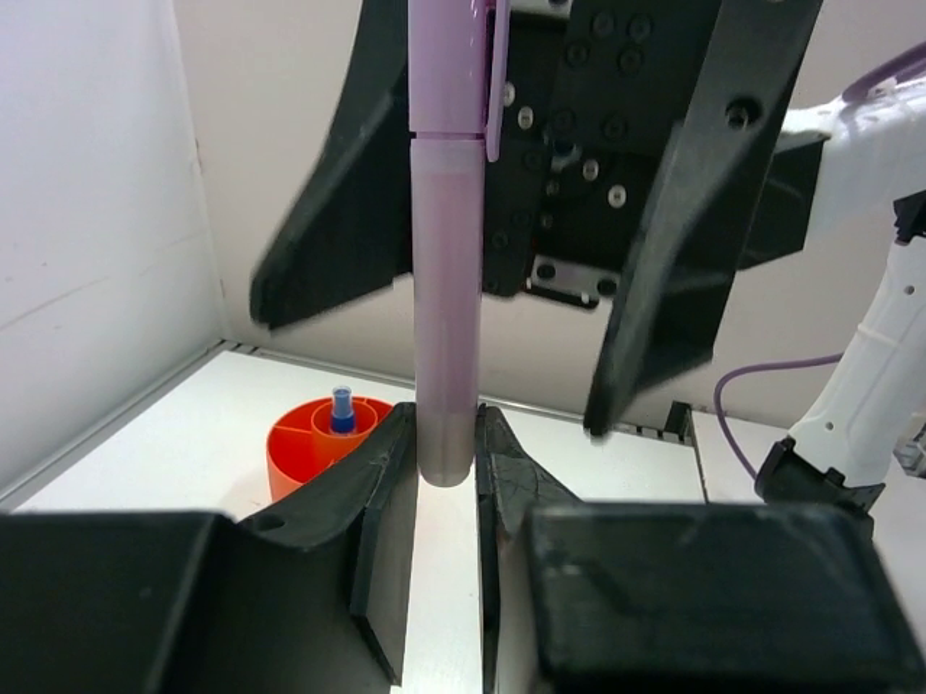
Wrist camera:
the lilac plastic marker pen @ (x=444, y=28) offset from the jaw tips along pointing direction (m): 0.024
